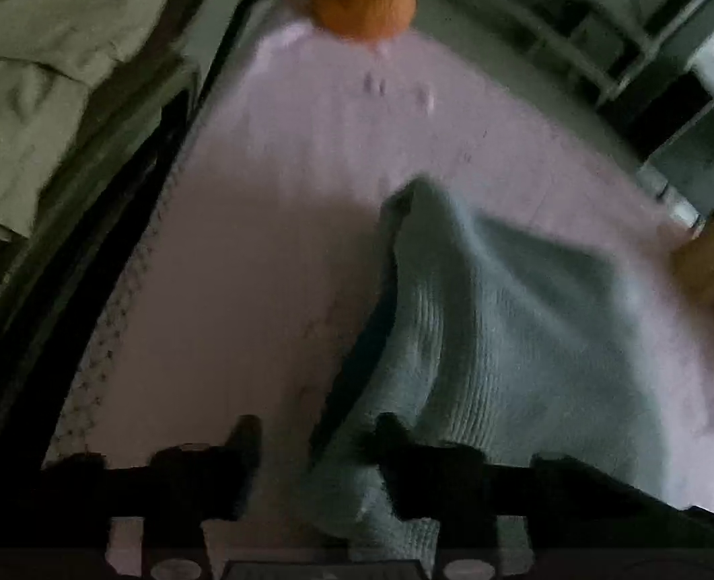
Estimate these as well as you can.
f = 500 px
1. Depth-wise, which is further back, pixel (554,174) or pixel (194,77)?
pixel (554,174)
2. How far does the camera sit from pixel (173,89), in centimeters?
27.9
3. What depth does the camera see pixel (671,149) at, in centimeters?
199.8
